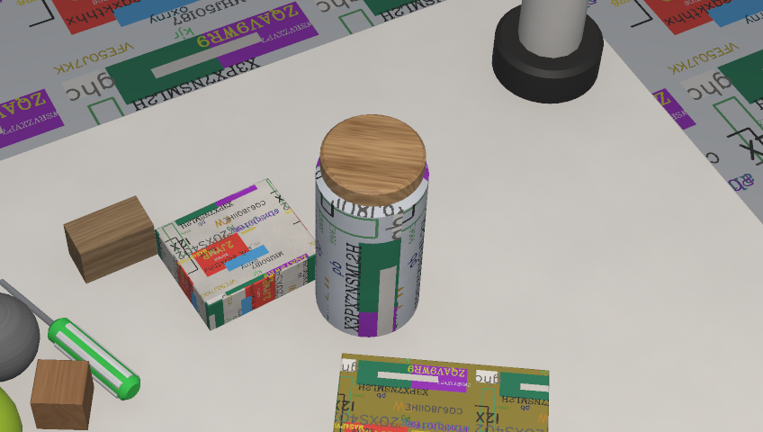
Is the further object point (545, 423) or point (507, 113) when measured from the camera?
point (507, 113)

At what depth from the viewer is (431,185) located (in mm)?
1146

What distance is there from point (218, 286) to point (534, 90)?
29.0 cm

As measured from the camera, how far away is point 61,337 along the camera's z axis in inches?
40.79

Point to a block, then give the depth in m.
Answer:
[111,238], 1.068 m

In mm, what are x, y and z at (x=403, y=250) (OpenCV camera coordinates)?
(14, 21, 995)

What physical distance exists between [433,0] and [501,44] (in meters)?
1.207

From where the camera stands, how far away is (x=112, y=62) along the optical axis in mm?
2283

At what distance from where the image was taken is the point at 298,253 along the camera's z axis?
42.11 inches

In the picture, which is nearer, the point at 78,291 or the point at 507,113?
the point at 78,291

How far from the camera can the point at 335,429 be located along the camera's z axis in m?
0.938

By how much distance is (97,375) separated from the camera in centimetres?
102.4

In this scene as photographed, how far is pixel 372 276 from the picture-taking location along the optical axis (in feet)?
3.298

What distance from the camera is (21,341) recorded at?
1003mm

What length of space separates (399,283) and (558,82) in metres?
0.239

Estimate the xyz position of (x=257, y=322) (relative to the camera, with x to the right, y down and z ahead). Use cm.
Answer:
(-8.2, 7.0, 106.9)

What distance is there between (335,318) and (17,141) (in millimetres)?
1235

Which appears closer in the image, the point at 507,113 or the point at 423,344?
the point at 423,344
